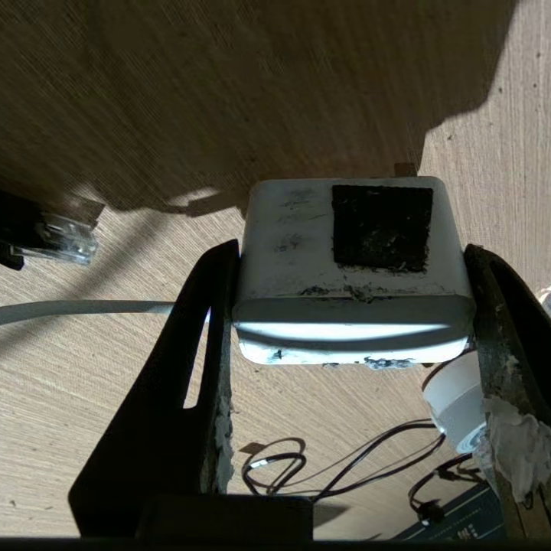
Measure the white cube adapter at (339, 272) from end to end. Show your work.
Physical span ≈ 5.4 cm
Edges: (239, 275), (465, 270)
Apparent span = √((465 - 239)² + (275 - 270)²) = 226 px
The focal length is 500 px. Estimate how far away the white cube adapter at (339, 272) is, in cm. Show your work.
Depth = focal length × physical span / apparent span = 500 × 5.4 / 226 = 11.9 cm
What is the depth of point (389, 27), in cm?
12.3
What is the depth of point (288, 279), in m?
0.116
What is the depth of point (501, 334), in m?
0.100
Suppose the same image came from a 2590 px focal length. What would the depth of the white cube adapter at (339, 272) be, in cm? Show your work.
Depth = focal length × physical span / apparent span = 2590 × 5.4 / 226 = 61.9 cm
